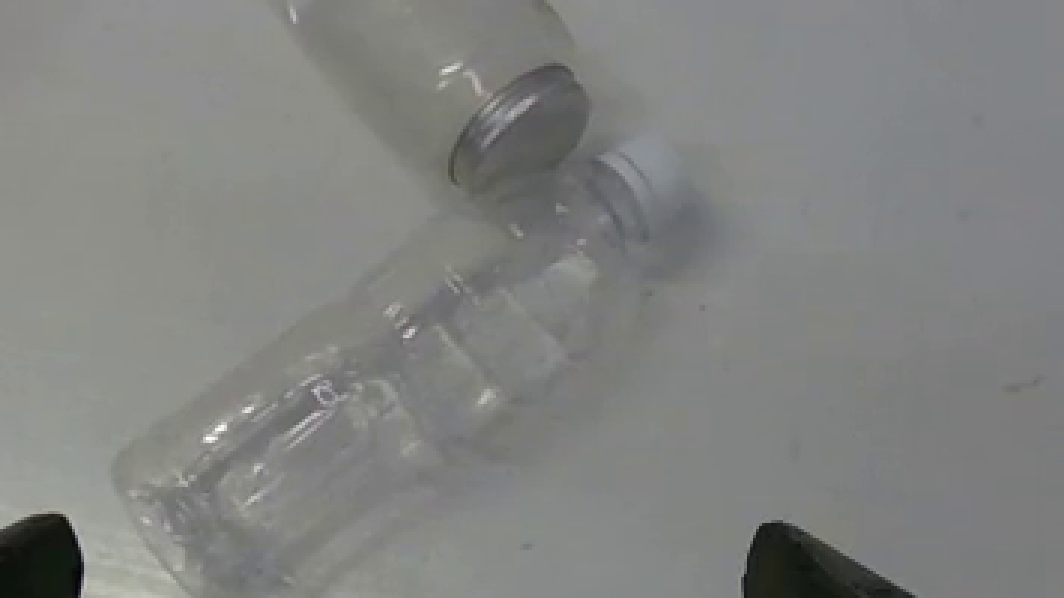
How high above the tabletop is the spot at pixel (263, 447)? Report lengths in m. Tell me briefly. Its height is 0.000 m.
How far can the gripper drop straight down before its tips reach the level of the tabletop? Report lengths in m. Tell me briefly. The drop is 0.247 m.
